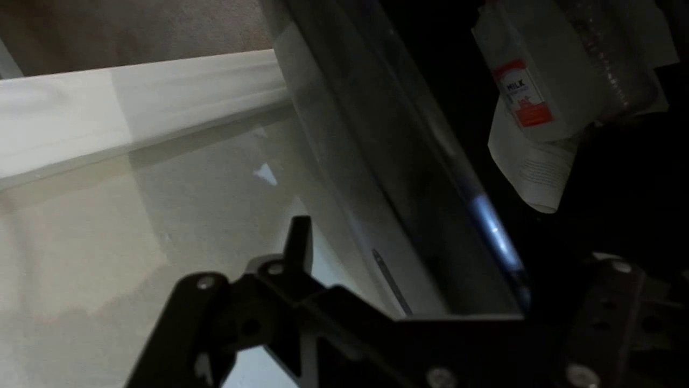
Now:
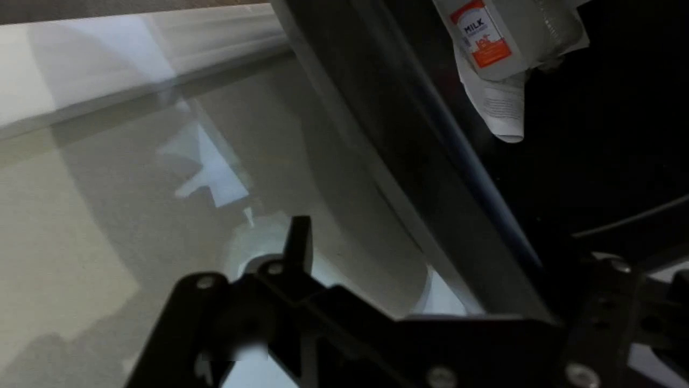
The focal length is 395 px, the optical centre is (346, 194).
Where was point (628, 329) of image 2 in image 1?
on the gripper
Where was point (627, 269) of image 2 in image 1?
on the gripper
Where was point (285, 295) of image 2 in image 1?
on the gripper
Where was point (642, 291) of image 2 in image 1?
on the gripper
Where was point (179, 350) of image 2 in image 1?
on the gripper
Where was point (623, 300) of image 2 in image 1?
on the gripper
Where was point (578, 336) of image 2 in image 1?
on the gripper
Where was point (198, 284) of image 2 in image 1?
on the gripper
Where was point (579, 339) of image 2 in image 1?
on the gripper
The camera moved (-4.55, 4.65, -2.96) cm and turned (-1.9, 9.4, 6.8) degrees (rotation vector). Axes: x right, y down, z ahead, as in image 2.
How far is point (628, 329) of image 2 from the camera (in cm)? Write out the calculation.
Same point in image 1: it moves with the camera, so can't triangulate
Depth ≈ 8.5 cm
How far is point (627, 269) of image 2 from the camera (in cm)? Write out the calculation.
Same point in image 1: it moves with the camera, so can't triangulate
Depth ≈ 11.6 cm
